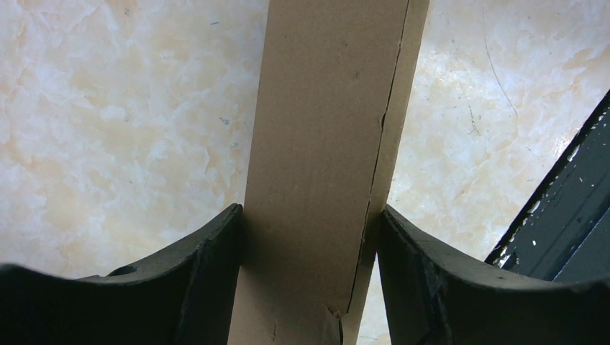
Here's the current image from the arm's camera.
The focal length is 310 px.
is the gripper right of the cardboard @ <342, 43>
No.
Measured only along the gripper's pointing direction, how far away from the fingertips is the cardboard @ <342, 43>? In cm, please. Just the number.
1.3
